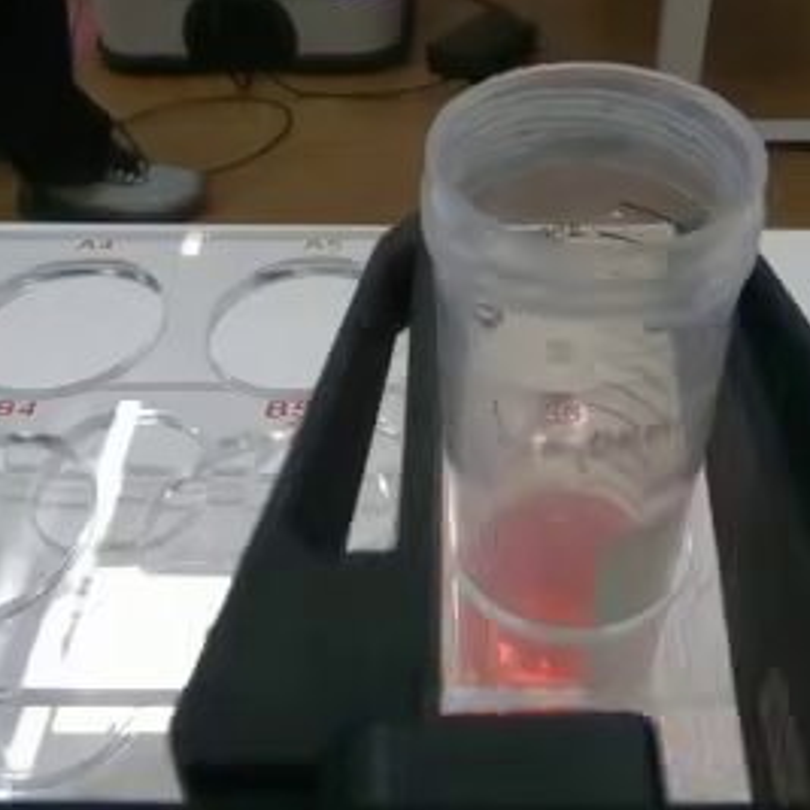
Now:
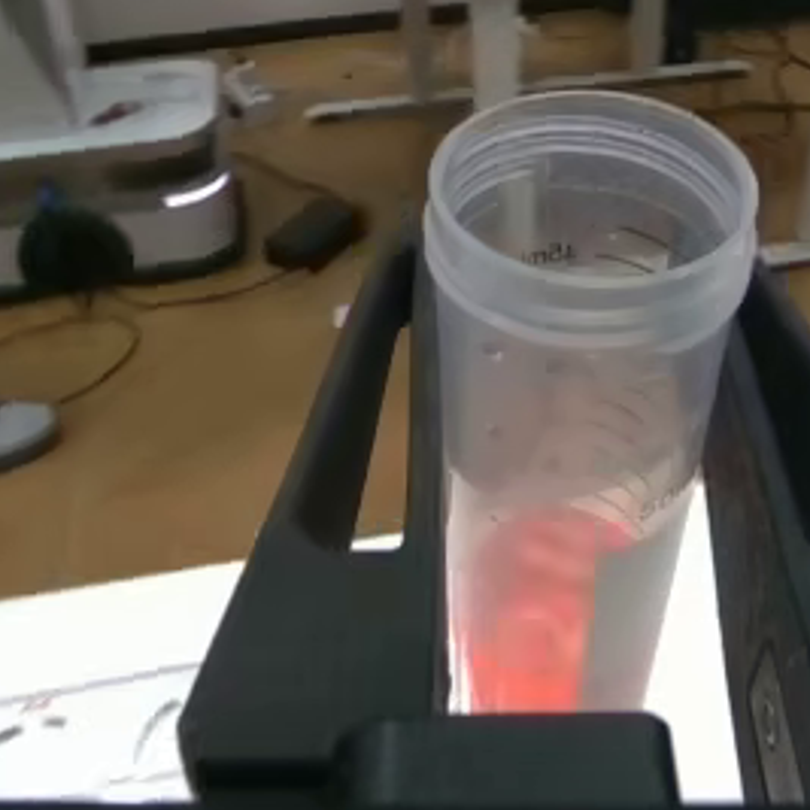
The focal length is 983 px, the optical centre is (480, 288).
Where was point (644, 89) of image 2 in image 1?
out of view
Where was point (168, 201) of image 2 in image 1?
out of view
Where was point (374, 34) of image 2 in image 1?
out of view
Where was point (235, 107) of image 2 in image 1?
out of view
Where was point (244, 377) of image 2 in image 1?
[390, 176]
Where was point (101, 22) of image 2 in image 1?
out of view
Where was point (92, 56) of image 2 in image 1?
out of view
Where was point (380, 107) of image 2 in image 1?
out of view
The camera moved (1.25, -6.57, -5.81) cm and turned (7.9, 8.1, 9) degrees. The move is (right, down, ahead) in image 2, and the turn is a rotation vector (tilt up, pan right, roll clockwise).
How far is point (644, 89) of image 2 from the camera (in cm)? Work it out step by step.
In image 1: out of view, so can't triangulate
Depth by eye ≈ 258.3 cm
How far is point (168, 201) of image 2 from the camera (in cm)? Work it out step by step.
In image 1: out of view, so can't triangulate
Depth by eye ≈ 178.1 cm
